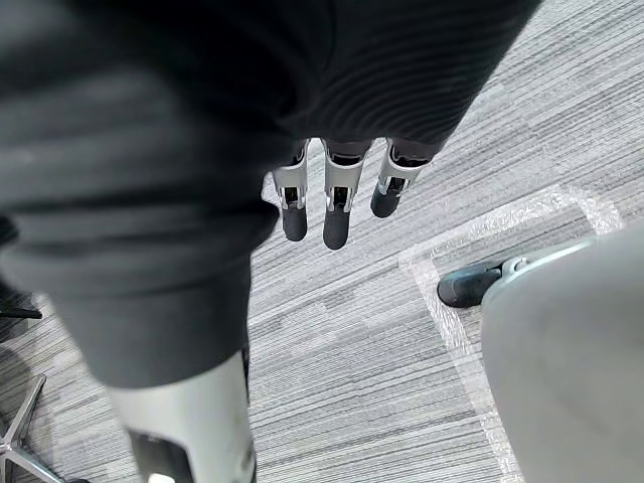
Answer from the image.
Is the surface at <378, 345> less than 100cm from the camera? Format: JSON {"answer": true}
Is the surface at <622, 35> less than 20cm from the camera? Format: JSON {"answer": false}
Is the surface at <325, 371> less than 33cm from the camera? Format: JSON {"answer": false}
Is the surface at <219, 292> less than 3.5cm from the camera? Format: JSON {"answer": false}
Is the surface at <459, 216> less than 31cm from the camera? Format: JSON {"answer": false}
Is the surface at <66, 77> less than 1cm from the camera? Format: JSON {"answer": false}
